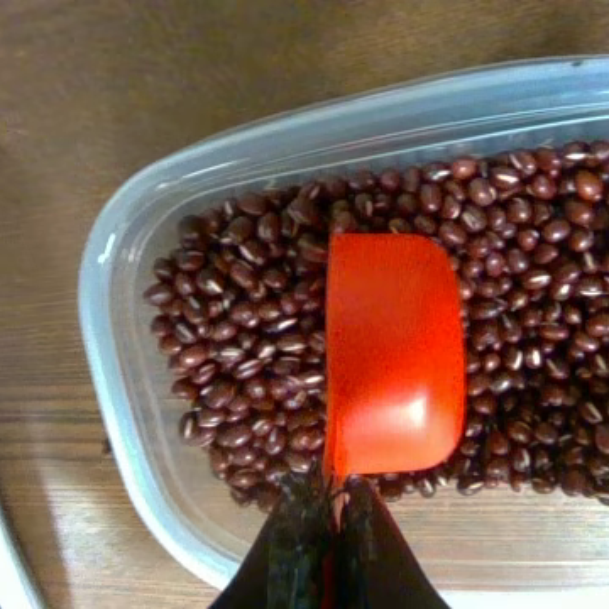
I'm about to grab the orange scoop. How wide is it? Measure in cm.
2.7
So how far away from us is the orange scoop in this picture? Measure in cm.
10.4
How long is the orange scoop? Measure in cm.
4.8
